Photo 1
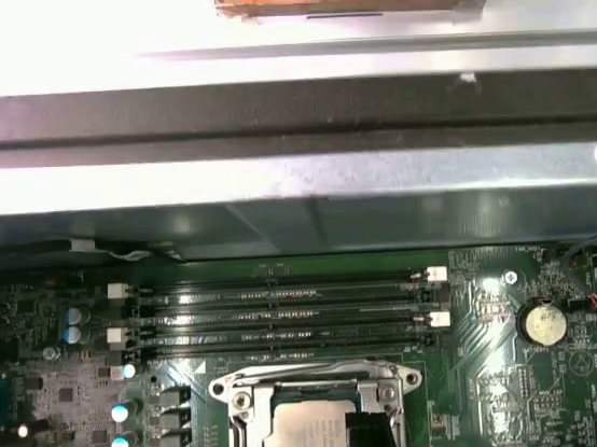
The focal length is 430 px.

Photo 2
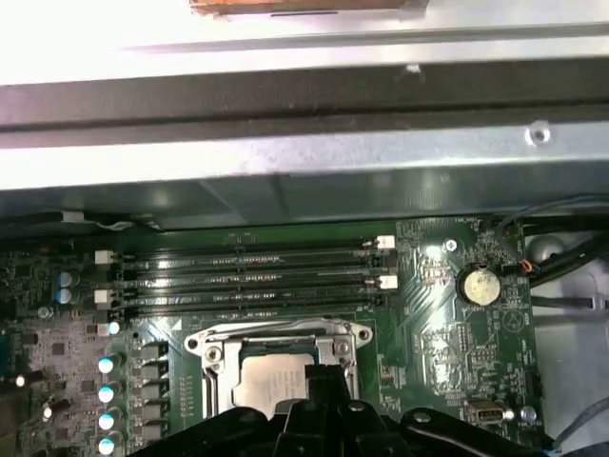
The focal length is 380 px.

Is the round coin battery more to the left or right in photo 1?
Right.
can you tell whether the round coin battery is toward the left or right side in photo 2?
Right.
